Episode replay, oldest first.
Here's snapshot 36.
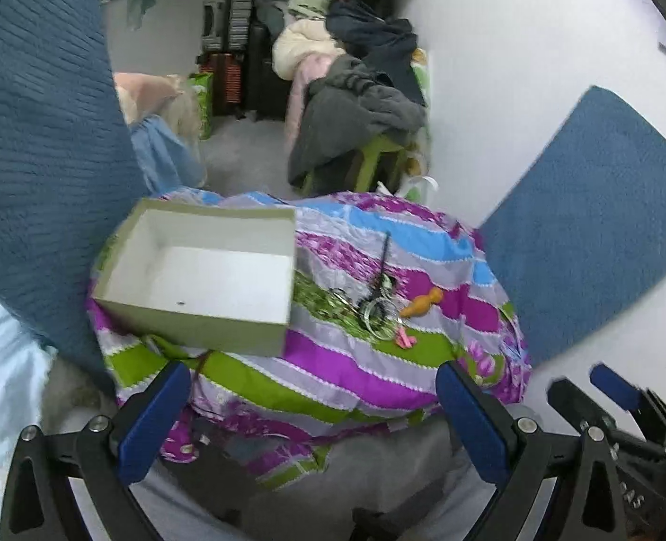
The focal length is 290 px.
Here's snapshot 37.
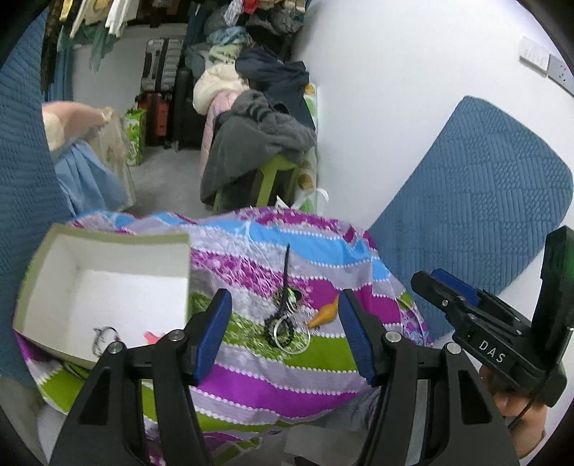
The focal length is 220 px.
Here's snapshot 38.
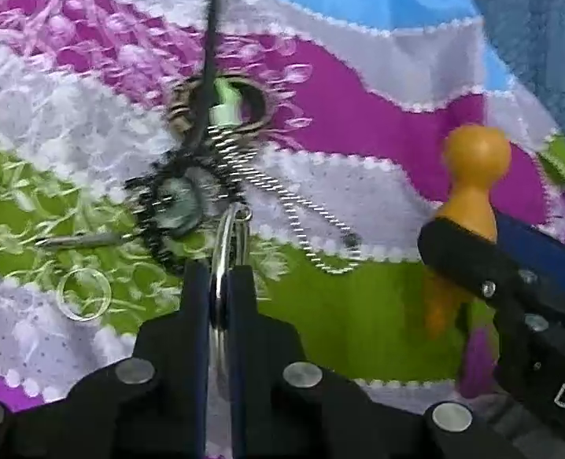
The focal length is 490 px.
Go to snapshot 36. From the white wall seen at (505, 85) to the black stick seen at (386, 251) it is 0.59 metres.
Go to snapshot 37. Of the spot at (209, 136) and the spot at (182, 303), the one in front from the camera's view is the spot at (182, 303).
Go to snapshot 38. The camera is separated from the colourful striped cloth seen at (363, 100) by 0.26 metres.
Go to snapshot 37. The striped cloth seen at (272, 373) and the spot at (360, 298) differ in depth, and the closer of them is the striped cloth seen at (272, 373).
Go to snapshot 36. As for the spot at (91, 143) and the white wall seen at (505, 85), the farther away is the white wall seen at (505, 85).
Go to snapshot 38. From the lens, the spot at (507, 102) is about 0.35 metres away.
